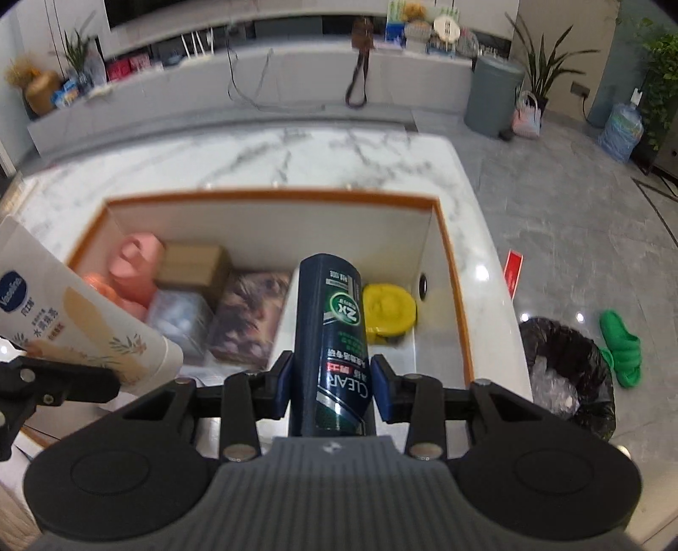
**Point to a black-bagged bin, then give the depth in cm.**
(568,373), 47cm

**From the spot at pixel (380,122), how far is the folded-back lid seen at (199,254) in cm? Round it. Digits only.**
Not in frame

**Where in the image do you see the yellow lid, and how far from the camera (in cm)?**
(387,312), 27cm

